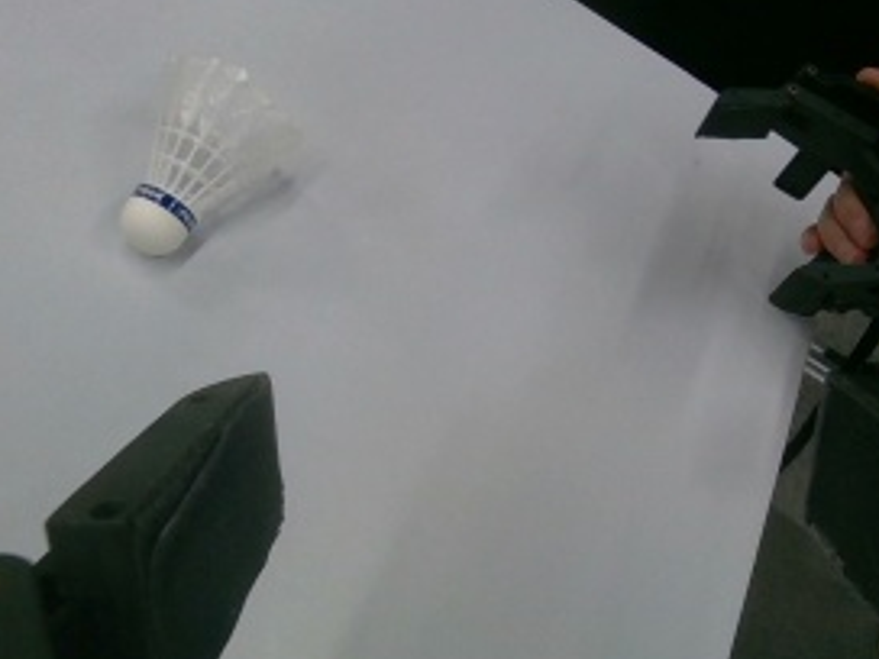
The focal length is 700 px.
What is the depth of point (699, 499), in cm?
33.5
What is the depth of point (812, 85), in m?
0.336
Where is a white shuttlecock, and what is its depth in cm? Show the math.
Pixel: (224, 134)
Opposite edges: (189, 234), (244, 72)
Apparent span = √((244 - 189)² + (234 - 72)²) = 171 px
True span ≈ 6.9 cm
Distance from the camera = focal length × true span / apparent span = 700 × 6.9 / 171 = 28.2 cm
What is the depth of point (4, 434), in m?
0.243
